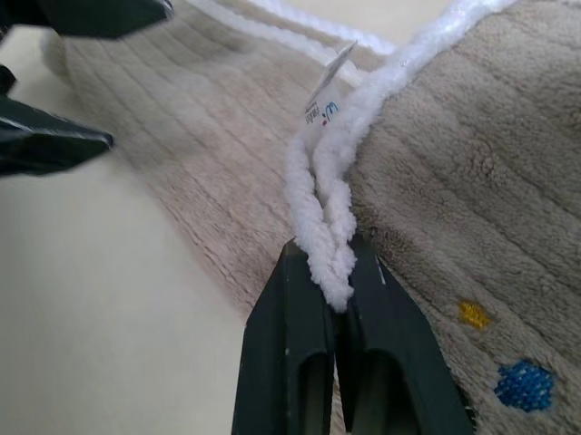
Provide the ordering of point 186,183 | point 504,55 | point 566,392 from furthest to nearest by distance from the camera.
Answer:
point 186,183 → point 504,55 → point 566,392

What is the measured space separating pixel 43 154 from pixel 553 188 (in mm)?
135

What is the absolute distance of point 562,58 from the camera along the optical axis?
84 mm

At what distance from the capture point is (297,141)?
0.105 m

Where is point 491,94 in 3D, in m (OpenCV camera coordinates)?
(0.051, -0.030, 0.087)

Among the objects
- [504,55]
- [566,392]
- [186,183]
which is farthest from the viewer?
[186,183]

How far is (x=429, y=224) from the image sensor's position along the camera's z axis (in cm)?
8.6

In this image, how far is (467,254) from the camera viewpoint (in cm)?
8.1

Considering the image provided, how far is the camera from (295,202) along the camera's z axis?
3.27 inches

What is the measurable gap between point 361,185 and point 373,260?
0.094 feet

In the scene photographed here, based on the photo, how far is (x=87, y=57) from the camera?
180mm

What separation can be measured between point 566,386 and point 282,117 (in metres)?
0.101

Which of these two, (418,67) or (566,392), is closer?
(566,392)

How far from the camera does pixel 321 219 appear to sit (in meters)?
0.078

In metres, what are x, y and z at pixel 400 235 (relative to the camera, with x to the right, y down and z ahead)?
(0.028, 0.004, 0.086)

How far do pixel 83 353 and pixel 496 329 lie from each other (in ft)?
0.445

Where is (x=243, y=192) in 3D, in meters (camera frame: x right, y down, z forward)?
(-0.013, -0.008, 0.110)

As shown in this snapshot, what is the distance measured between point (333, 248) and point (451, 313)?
1.23 inches

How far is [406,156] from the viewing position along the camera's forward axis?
91 mm

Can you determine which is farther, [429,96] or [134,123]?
[134,123]

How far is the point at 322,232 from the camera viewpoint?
0.244 feet

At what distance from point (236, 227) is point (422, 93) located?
0.063 metres
